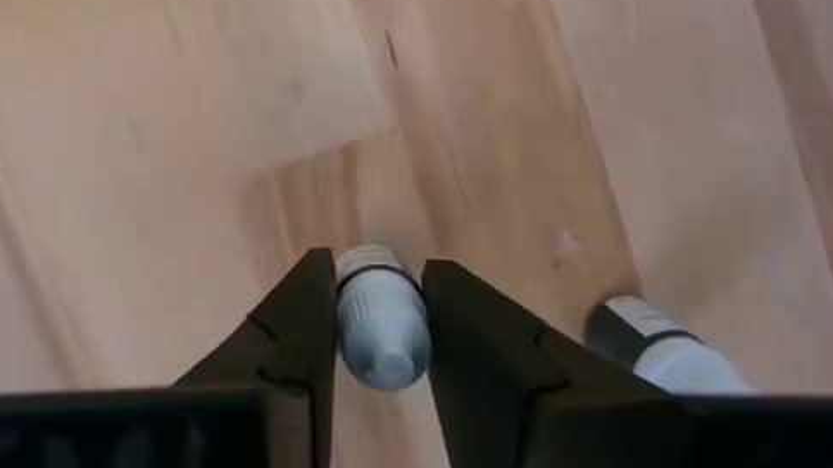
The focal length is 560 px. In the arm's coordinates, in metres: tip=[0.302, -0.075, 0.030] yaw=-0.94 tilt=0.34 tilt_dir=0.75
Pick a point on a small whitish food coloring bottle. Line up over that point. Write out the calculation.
Small whitish food coloring bottle: pixel (380, 320)
Going straight down, the gripper lands at: (385, 277)
Offset right in the picture ≈ -0.002 m
Offset up in the picture ≈ -0.002 m
Picture right, in the arm's axes = (cos(yaw), sin(yaw)) = (cos(-0.94), sin(-0.94)) = (0.590, -0.808)
Picture up, in the arm's axes = (-sin(yaw), cos(yaw)) = (0.808, 0.590)
Move = offset right × picture right + offset up × picture up = -0.002 × (0.590, -0.808) + (-0.002) × (0.808, 0.590) = (-0.003, 0.000) m
New position = tip + move = (0.302, -0.075) + (-0.003, 0.000) = (0.299, -0.075) m
Distance to move = √((-0.003)² + 0.000²) = 0.003 m
Lined up before moving (within 0.02 m)? 0.003 < 0.02, so yes
